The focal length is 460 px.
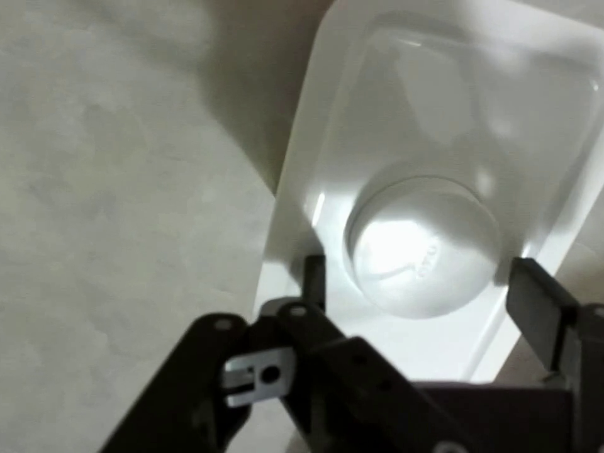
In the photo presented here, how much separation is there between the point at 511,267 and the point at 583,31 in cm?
7.9

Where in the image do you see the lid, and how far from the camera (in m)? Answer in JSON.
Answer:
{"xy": [431, 208], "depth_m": 0.150}

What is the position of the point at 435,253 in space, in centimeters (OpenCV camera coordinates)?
(4.6, 0.9, 15.5)

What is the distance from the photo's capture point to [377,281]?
0.16 meters

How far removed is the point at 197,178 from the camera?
12.75 inches

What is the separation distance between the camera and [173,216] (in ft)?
1.11

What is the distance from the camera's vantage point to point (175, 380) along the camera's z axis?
3.75 inches

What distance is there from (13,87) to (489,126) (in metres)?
0.29

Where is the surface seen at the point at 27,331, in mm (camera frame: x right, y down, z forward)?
(-217, 84, 385)

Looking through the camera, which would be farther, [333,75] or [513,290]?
[513,290]

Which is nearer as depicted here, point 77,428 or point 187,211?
point 187,211

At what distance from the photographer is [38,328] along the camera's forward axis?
384 mm

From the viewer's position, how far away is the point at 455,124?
5.81 inches

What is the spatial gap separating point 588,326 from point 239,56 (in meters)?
0.24

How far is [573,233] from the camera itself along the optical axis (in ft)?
0.52

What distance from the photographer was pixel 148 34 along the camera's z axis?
0.927ft

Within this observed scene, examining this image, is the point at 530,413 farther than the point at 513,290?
No

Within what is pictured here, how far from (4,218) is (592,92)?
1.183 ft
